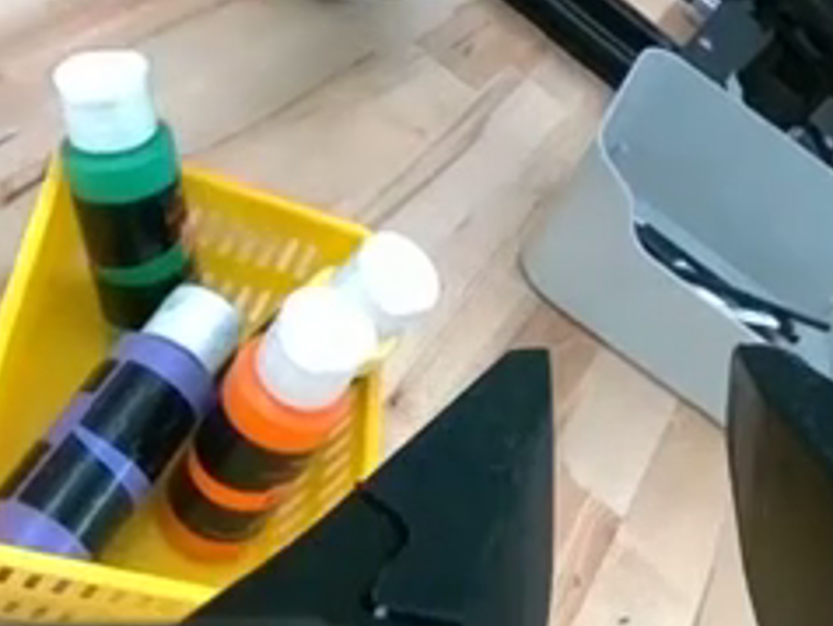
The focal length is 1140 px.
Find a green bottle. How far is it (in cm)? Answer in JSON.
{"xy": [120, 162], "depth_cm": 34.0}
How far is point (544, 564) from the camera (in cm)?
8.7
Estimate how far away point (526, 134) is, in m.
0.62
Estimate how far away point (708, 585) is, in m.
0.46
